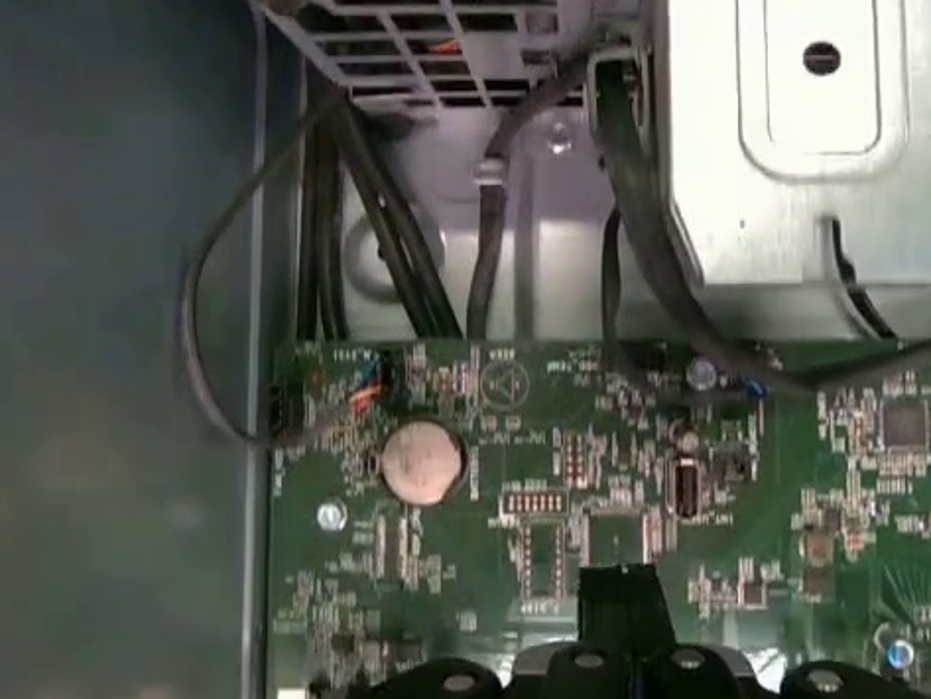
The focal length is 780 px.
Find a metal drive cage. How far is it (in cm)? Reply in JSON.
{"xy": [817, 32], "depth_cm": 12.3}
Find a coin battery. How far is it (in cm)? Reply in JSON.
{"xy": [420, 463], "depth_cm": 19.3}
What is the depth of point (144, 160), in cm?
14.9
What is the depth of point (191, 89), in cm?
16.6
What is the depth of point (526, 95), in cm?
19.8
